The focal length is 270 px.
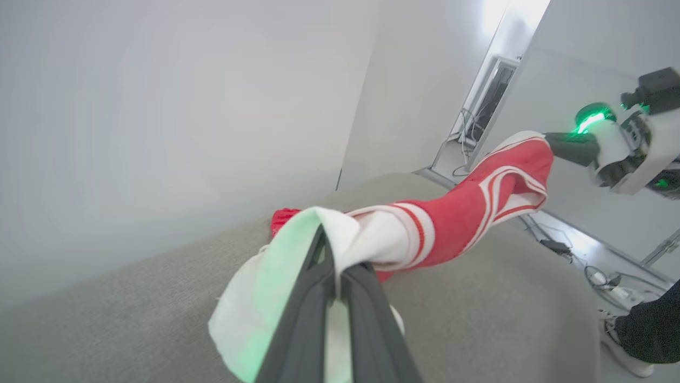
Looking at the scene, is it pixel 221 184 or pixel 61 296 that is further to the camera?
pixel 221 184

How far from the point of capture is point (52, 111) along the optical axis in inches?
11.12

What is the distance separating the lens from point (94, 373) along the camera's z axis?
8.52 inches

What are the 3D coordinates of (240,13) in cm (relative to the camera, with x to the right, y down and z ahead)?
(-14.4, -25.7, 37.1)

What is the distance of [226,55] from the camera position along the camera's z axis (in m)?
0.387

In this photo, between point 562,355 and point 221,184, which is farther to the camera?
point 221,184

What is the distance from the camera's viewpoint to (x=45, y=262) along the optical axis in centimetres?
34.4

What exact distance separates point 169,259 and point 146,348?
0.381ft

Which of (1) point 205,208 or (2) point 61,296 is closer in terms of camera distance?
(2) point 61,296

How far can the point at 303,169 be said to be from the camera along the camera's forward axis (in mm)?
632

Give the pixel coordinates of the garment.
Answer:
[466, 207]

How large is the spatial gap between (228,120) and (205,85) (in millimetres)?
69

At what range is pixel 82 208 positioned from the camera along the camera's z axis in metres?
0.350

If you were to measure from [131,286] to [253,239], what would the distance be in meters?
0.147

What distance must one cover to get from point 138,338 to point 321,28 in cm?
52.3

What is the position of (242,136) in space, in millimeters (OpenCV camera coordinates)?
(-174, -98, 474)

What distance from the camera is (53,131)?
292 millimetres

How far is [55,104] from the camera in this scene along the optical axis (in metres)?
0.282
